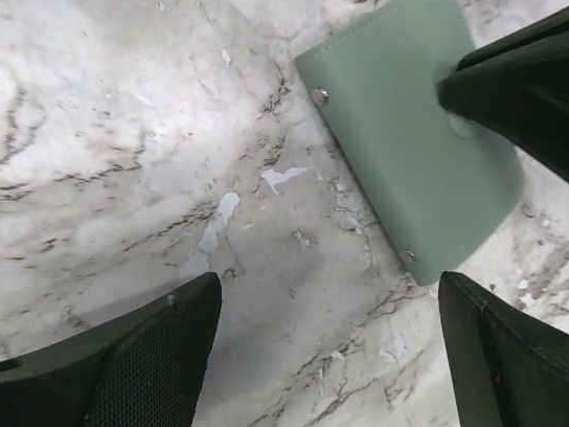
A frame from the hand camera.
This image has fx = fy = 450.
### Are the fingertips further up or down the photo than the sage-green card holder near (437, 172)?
Down.

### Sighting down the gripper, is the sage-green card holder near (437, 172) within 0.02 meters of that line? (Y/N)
N.

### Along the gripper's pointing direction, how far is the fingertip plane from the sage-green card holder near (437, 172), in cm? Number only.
5.4

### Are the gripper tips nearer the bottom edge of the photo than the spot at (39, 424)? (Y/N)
N.

